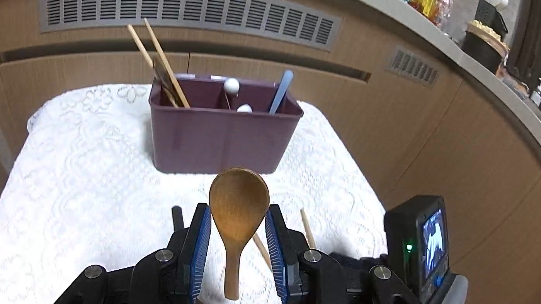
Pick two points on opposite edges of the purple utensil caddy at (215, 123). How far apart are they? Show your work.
True size: about 17.8 cm
Edges: (151, 125), (298, 121)
Size in pixels = sqrt((298 - 151)^2 + (125 - 121)^2) = 147 px
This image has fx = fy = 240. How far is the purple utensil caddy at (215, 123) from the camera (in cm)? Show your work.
Depth = focal length * true size / size in pixels = 240 * 17.8 / 147 = 29.1 cm
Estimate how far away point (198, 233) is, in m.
0.093
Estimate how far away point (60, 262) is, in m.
0.182
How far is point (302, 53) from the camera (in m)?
0.451
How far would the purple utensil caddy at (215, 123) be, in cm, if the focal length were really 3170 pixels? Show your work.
Depth = focal length * true size / size in pixels = 3170 * 17.8 / 147 = 383.9 cm
